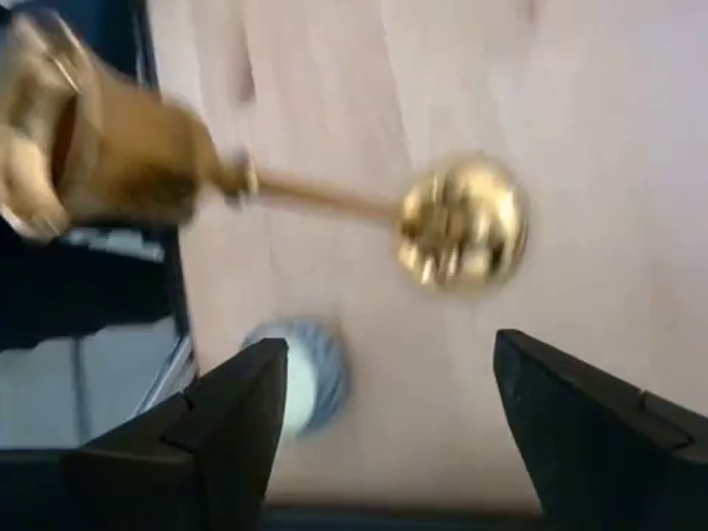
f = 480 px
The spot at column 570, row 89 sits 0.214m from the camera.
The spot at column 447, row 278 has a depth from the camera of 0.243m.
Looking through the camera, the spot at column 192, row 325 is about 0.351m away.
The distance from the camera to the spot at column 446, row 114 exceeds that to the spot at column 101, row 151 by 0.180m.
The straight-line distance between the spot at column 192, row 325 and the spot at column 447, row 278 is 0.204m.
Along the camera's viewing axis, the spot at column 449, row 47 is 0.245m out.
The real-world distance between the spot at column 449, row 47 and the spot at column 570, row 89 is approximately 0.066m.
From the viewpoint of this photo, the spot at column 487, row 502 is 0.233m away.
